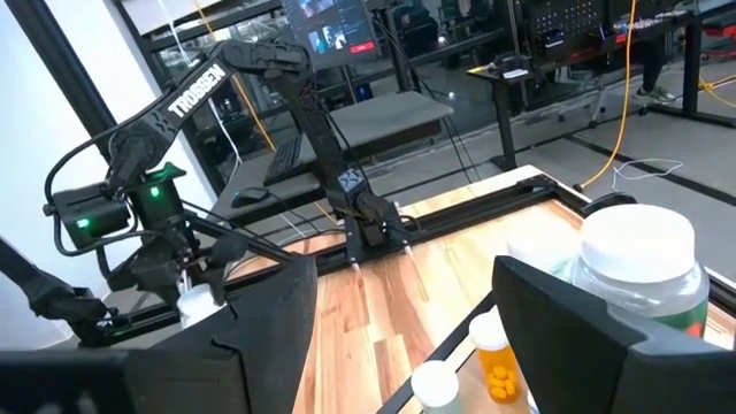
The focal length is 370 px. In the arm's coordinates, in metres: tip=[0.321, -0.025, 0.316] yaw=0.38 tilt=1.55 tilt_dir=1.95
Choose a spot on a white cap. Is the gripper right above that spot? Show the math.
White cap: at (436, 380)
Spot straight below the gripper: below the picture
Gap right in the picture ≈ -0.010 m
Gap up in the picture ≈ 0.073 m
Picture right, in the arm's axes = (cos(yaw), sin(yaw)) = (cos(0.38), sin(0.38)) = (0.929, 0.371)
Picture up, in the arm's axes = (-sin(yaw), cos(yaw)) = (-0.371, 0.929)
Move = gap right × picture right + gap up × picture up = -0.010 × (0.929, 0.371) + 0.073 × (-0.371, 0.929) = (-0.036, 0.064) m
Goal = tip + move = (0.321, -0.025) + (-0.036, 0.064) = (0.285, 0.039) m
Length of the move = √((-0.036)² + 0.064²) = 0.073 m
Lined up (within 0.02 m)? 0.073 ≥ 0.02, so no
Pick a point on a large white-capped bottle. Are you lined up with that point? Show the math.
Large white-capped bottle: at (638, 265)
Spot straight below the gripper: below the picture
Gap right in the picture ≈ 0.105 m
Gap up in the picture ≈ 0.066 m
Picture right, in the arm's axes = (cos(yaw), sin(yaw)) = (cos(0.38), sin(0.38)) = (0.929, 0.371)
Picture up, in the arm's axes = (-sin(yaw), cos(yaw)) = (-0.371, 0.929)
Move = gap right × picture right + gap up × picture up = 0.105 × (0.929, 0.371) + 0.066 × (-0.371, 0.929) = (0.073, 0.100) m
Goal = tip + move = (0.321, -0.025) + (0.073, 0.100) = (0.394, 0.075) m
Length of the move = √(0.073² + 0.100²) = 0.124 m
Lined up (within 0.02 m)? 0.124 ≥ 0.02, so no
